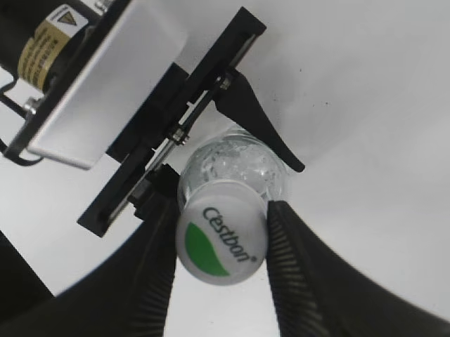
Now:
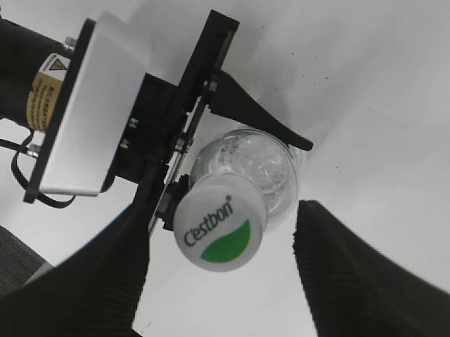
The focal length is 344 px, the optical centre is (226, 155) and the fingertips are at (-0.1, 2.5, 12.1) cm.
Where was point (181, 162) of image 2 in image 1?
[170, 152]
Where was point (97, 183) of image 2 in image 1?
[91, 157]
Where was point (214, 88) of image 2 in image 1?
[225, 86]
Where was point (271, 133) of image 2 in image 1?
[269, 146]
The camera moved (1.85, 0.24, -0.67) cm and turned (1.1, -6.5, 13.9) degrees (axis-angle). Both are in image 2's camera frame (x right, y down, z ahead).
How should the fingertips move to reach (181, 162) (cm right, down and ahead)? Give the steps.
Same point in image 1: (170, 152)
Lens distortion: small
Without the rotation = (170, 152) rotated by (-1.1, 6.5, -13.9) degrees = (211, 167)
Disparity in x = 211 - 181 = 30 px
Pixels from centre = 211 - 226 = -15 px
Depth = (focal length * move right - pixels from centre * move ahead) / disparity = (344 * 1.85 - (-15) * (-0.67)) / 30 = (636.4 - 10.05) / 30 = 626.35 / 30 = 20.9 cm
Right of the camera = (x - centre x) * depth / focal length = (181 - 226) * 20.9 / 344 = -2.7 cm
Down from the camera = (y - centre y) * depth / focal length = (162 - 155) * 20.9 / 344 = 0.4 cm
Offset = (right, down, depth) - fingertips = (-2.7, 0.4, 20.9) - (-0.1, 2.5, 12.1) = (-2.6, -2.1, 8.8) cm
Would the fingertips close on that exact spot? no
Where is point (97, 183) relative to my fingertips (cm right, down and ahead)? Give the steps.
Same point in image 1: (91, 157)
Lens distortion: small
Without the rotation = (91, 157) rotated by (-1.1, 6.5, -13.9) degrees = (139, 190)
Disparity in x = 139 - 97 = 42 px
Pixels from centre = 139 - 226 = -87 px
Depth = (focal length * move right - pixels from centre * move ahead) / disparity = (344 * 1.85 - (-87) * (-0.67)) / 42 = (636.4 - 58.29) / 42 = 578.11 / 42 = 13.8 cm
Right of the camera = (x - centre x) * depth / focal length = (97 - 226) * 13.8 / 344 = -5.2 cm
Down from the camera = (y - centre y) * depth / focal length = (183 - 155) * 13.8 / 344 = 1.1 cm
Offset = (right, down, depth) - fingertips = (-5.2, 1.1, 13.8) - (-0.1, 2.5, 12.1) = (-5.1, -1.4, 1.7) cm
Would the fingertips close on that exact spot? no
